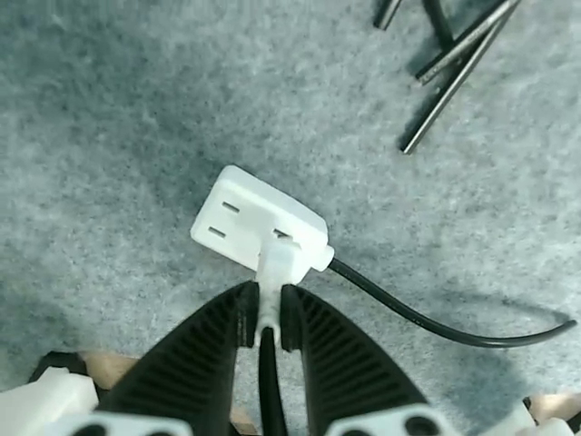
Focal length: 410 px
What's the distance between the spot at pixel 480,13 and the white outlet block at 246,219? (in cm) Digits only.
10.9
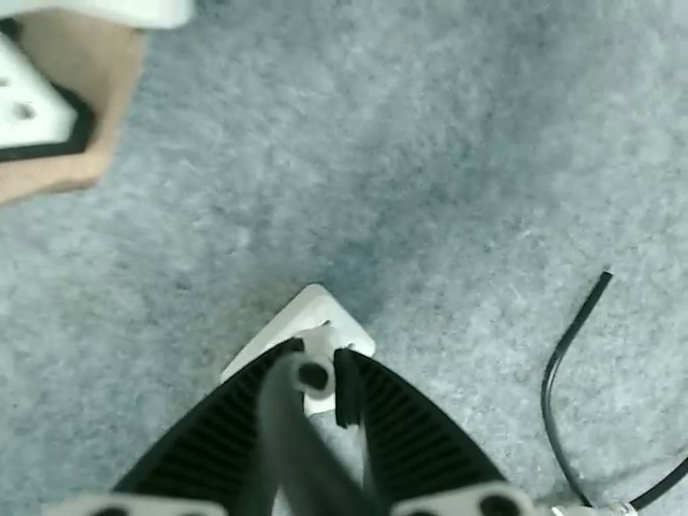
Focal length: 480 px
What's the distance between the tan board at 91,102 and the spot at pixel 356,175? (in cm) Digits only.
8.4
